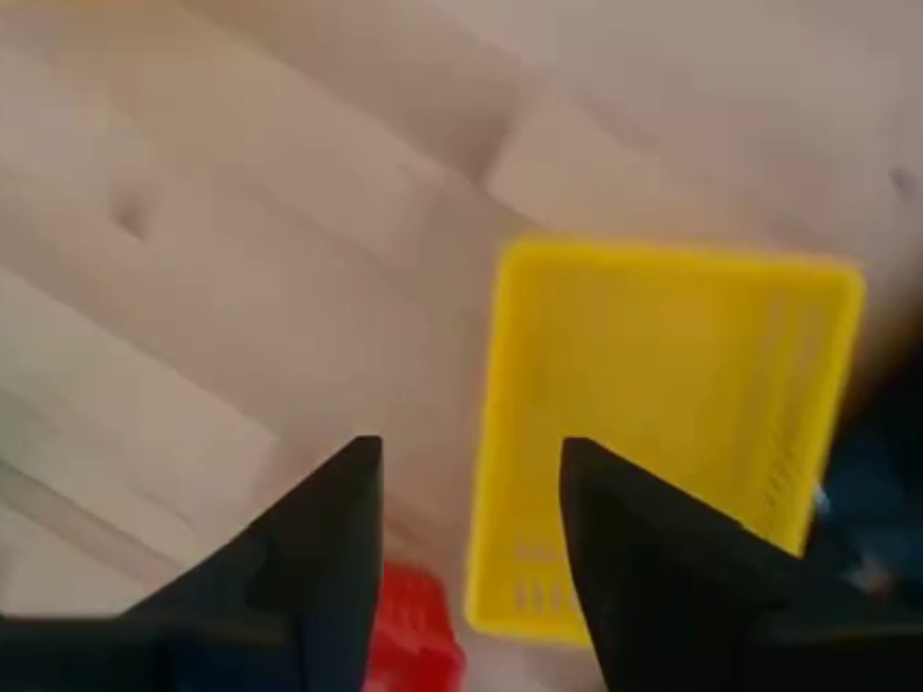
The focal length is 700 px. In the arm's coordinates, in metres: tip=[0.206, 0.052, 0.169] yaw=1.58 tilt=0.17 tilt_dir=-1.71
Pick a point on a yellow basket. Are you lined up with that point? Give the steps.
Yellow basket: pixel (660, 419)
Going straight down, the gripper lands at: (521, 245)
Error right in the image ≈ 0.062 m
Error up in the image ≈ -0.074 m
Image right, in the arm's axes = (cos(yaw), sin(yaw)) = (cos(1.58), sin(1.58)) = (-0.009, 1.000)
Image up, in the arm's axes = (-sin(yaw), cos(yaw)) = (-1.000, -0.009)
Move = error right × image right + error up × image up = 0.062 × (-0.009, 1.000) + (-0.074) × (-1.000, -0.009) = (0.073, 0.063) m
New position = tip + move = (0.206, 0.052) + (0.073, 0.063) = (0.279, 0.115) m
Length of the move = √(0.073² + 0.063²) = 0.096 m
Lined up (within 0.02 m)? 0.096 ≥ 0.02, so no
